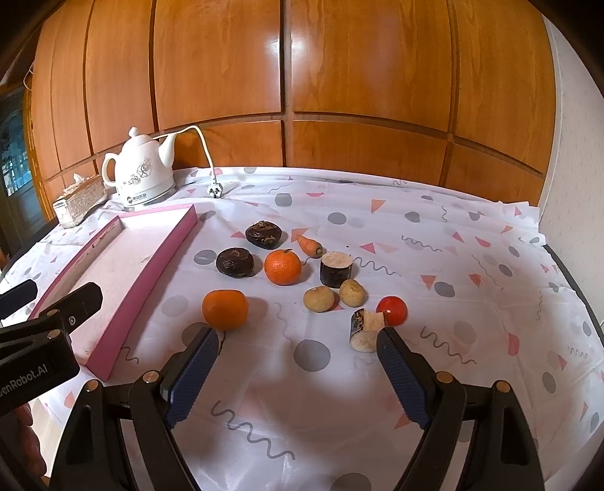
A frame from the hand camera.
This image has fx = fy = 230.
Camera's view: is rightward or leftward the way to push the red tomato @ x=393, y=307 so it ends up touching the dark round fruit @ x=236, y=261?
leftward
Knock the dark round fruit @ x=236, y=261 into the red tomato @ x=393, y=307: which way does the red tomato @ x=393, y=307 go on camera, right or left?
right
